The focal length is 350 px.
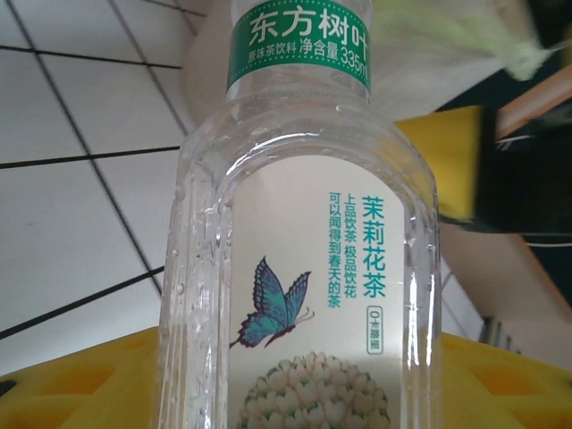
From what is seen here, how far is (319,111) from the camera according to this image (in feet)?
0.230

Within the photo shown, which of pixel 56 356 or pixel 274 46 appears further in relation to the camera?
pixel 56 356

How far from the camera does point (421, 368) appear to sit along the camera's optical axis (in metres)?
0.062

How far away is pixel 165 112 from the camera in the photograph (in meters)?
0.339

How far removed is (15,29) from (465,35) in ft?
1.091

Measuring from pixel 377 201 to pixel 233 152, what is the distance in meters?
0.029

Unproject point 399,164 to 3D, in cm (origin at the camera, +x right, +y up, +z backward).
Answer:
(2.2, 1.0, -6.8)

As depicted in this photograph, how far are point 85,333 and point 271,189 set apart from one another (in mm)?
199

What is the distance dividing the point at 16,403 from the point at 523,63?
0.288 meters

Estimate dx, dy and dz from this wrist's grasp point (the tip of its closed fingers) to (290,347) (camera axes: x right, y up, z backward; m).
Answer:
(0.000, 0.013, 0.037)

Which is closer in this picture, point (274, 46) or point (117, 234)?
point (274, 46)

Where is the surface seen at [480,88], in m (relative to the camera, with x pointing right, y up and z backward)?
(0.327, 0.214, -0.584)

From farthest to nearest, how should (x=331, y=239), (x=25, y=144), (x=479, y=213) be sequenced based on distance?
(x=25, y=144) > (x=479, y=213) > (x=331, y=239)

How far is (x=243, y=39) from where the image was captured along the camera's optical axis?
0.279ft

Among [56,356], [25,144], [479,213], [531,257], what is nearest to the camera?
[479,213]

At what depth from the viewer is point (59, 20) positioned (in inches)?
12.06

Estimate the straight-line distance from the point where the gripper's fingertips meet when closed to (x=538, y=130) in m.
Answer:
0.169

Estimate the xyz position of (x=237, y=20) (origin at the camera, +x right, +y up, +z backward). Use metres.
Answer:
(-0.012, 0.050, -0.089)

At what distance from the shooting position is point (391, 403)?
58 mm

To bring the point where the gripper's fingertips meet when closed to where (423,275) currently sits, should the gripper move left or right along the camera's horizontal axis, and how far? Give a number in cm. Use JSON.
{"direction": "right", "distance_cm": 2.4}

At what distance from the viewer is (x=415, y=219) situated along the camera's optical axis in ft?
0.217

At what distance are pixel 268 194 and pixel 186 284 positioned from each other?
2.2 cm

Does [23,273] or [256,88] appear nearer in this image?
[256,88]

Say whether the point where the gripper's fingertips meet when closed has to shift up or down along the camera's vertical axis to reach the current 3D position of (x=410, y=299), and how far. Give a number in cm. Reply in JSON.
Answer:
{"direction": "up", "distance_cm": 1.9}

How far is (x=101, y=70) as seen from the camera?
1.019 ft

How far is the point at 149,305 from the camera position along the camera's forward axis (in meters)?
0.240

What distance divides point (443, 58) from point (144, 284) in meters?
0.267
